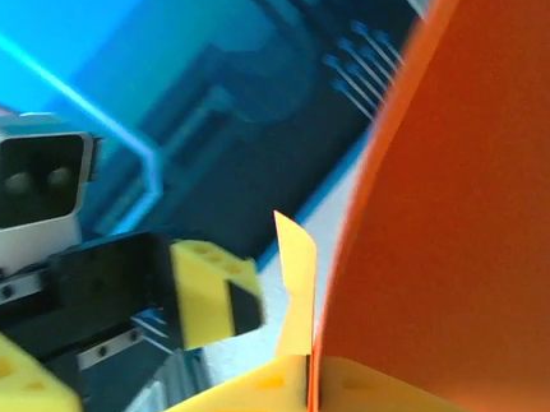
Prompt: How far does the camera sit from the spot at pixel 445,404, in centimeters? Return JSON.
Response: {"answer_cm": 7}

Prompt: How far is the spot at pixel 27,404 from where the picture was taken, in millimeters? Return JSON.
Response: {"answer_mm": 151}

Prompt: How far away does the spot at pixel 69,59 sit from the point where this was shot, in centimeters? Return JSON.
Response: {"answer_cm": 72}

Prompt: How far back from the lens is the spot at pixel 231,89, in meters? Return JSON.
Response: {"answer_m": 0.80}

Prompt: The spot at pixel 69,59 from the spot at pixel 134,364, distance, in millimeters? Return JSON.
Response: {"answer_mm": 504}

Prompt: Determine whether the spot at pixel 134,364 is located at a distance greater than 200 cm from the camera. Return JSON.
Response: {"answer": false}

